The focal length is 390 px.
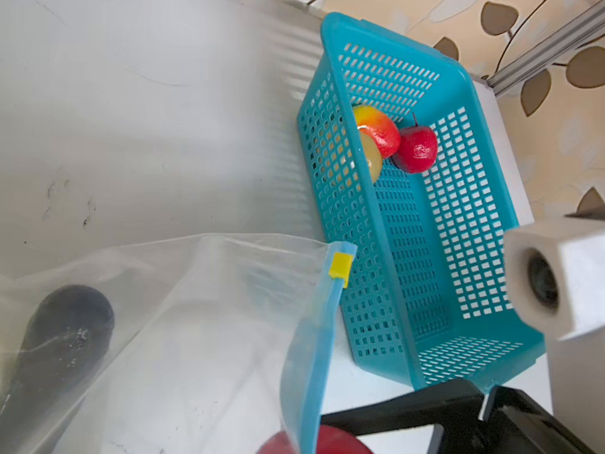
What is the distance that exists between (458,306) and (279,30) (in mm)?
404

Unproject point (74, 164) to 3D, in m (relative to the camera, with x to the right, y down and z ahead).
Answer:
(-0.173, -0.043, 0.305)

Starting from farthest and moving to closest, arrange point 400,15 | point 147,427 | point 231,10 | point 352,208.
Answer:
point 400,15 > point 231,10 > point 352,208 > point 147,427

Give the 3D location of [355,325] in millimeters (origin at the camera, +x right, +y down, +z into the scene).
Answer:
(53, 93, 380)

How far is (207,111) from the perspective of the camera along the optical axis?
39.5 centimetres

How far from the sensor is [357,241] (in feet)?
1.20

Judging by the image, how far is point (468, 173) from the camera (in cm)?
52.2

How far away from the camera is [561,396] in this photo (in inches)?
5.51

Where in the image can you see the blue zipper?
(310, 373)

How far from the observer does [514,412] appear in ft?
0.48

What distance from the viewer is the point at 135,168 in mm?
332

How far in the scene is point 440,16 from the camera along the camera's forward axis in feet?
2.18

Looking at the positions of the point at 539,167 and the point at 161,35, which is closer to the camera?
the point at 161,35

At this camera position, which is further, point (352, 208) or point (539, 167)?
point (539, 167)

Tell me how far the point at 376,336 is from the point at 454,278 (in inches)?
8.93

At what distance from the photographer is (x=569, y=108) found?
78.7cm

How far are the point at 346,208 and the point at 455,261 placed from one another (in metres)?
0.23

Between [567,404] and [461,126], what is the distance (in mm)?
448
